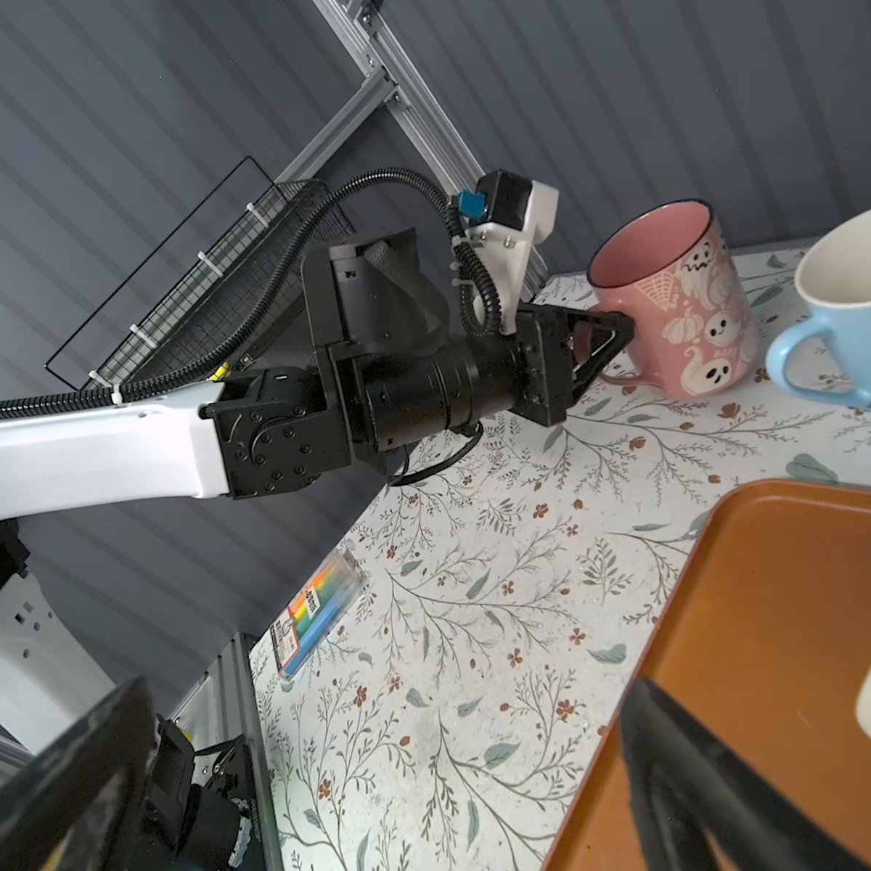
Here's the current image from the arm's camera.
1. To fix the centring error on the pink ghost mug, should the camera be rotated right or left?
A. left
B. right
B
2. If a tool sits on the right side of the pink ghost mug in the camera's view and pushes it sideways, will the pink ghost mug move away from the gripper?
A. no
B. yes
A
